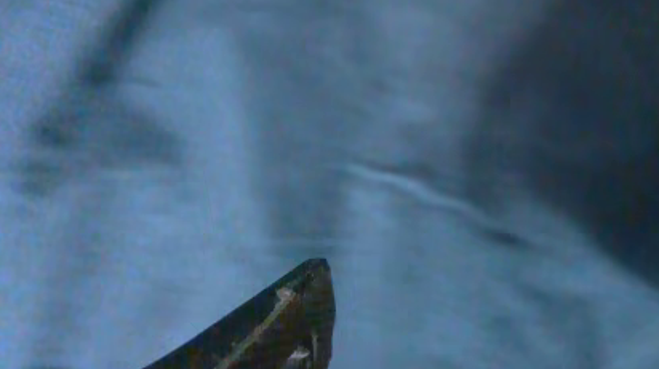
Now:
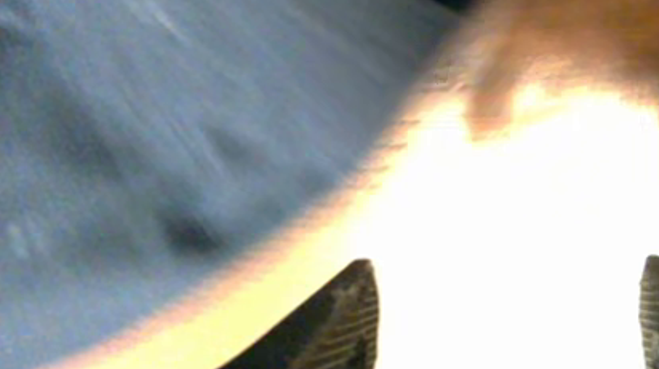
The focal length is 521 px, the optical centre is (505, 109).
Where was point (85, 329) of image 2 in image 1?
out of view
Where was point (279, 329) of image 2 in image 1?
on the gripper
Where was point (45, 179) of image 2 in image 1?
out of view
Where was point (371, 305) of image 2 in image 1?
on the gripper
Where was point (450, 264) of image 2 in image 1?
out of view
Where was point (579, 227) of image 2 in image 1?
out of view
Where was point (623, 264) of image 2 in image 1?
out of view
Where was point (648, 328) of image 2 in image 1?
on the gripper
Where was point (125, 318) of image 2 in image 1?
out of view
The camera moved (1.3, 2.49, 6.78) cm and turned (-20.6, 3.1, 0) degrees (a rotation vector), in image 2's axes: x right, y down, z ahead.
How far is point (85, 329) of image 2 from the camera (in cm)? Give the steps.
Same point in image 1: out of view, so can't triangulate
Depth ≈ 19.2 cm
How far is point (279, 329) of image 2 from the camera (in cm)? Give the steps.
Same point in image 1: it moves with the camera, so can't triangulate
Depth ≈ 6.7 cm
